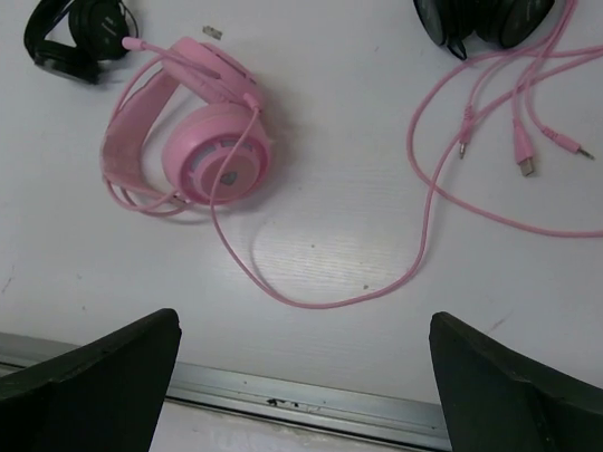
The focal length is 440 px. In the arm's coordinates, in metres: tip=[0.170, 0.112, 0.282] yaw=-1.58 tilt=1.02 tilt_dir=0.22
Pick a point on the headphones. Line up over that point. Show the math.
Headphones: pixel (216, 153)
Where the gripper would land: (417, 317)
Gap right in the image ≈ -0.163 m
Gap up in the image ≈ 0.146 m
Image right, in the arm's axes = (cos(yaw), sin(yaw)) = (cos(-1.58), sin(-1.58)) = (-0.009, -1.000)
Image up, in the arm's axes = (-sin(yaw), cos(yaw)) = (1.000, -0.009)
Move = gap right × image right + gap up × image up = -0.163 × (-0.009, -1.000) + 0.146 × (1.000, -0.009) = (0.147, 0.162) m
Goal = tip + move = (0.170, 0.112) + (0.147, 0.162) = (0.317, 0.274) m
Distance to move = √(0.147² + 0.162²) = 0.219 m
Lined up to begin with (within 0.02 m)? 0.219 ≥ 0.02, so no
